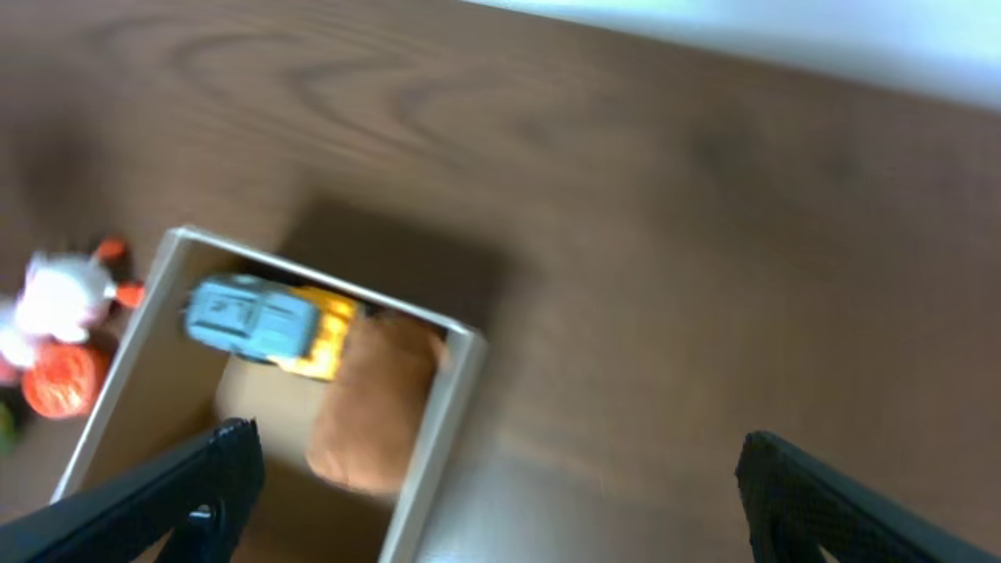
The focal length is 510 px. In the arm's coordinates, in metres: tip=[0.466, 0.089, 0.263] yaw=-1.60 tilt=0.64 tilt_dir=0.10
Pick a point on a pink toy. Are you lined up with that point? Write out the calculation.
Pink toy: at (71, 290)
Where the gripper would land if lowered straight down: (536, 408)
Error right in the image ≈ -0.332 m
Error up in the image ≈ 0.081 m
Image right, in the arm's axes = (cos(yaw), sin(yaw)) = (cos(-1.60), sin(-1.60)) = (-0.029, -1.000)
Image up, in the arm's axes = (-sin(yaw), cos(yaw)) = (1.000, -0.029)
Move = error right · image right + error up · image up = -0.332 · (-0.029, -1.000) + 0.081 · (1.000, -0.029) = (0.091, 0.330) m
Target = tip + move = (0.466, 0.089) + (0.091, 0.330) = (0.557, 0.419) m
Distance to move = √(0.091² + 0.330²) = 0.342 m
Lined up (within 0.02 m)? 0.342 ≥ 0.02, so no
